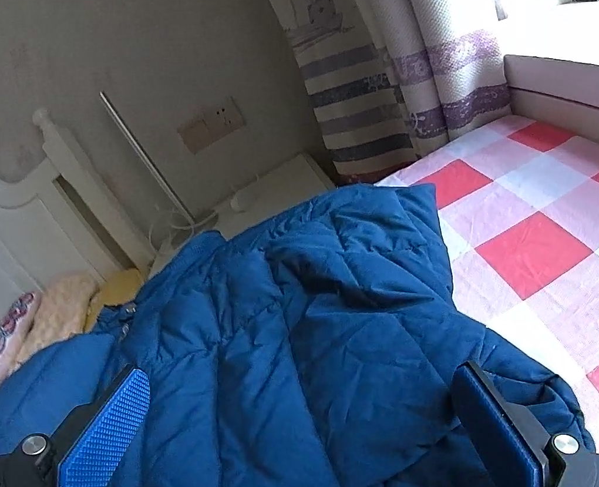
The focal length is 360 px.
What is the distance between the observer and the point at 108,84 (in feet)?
2.811

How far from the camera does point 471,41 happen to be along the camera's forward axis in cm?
28.3

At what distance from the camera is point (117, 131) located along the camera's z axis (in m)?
0.918

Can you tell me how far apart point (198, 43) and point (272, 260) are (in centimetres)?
86.6

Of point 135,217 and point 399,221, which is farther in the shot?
point 135,217

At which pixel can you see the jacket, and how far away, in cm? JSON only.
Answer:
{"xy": [312, 349], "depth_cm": 16.6}

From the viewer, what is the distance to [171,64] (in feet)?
2.860

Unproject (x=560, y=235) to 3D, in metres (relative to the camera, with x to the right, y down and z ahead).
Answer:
(0.160, -0.008, 0.184)

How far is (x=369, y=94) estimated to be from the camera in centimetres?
64.5

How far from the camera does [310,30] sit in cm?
61.6

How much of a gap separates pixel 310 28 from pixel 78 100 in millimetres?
695

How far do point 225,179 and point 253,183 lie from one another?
0.296 ft

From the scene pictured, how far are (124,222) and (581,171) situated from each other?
1.064 meters

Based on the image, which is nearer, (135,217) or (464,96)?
(464,96)

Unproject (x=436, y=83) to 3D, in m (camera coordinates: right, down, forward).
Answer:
(0.134, -0.160, 0.319)

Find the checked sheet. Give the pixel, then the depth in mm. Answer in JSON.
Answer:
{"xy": [594, 243], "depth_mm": 164}

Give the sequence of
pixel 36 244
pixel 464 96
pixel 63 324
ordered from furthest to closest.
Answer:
pixel 36 244
pixel 63 324
pixel 464 96

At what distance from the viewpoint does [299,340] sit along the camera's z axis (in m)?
0.177

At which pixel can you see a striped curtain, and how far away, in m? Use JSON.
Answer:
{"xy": [371, 102], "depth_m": 0.651}

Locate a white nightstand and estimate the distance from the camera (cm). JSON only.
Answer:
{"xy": [277, 190], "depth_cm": 88.4}

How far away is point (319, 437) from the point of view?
0.129 meters
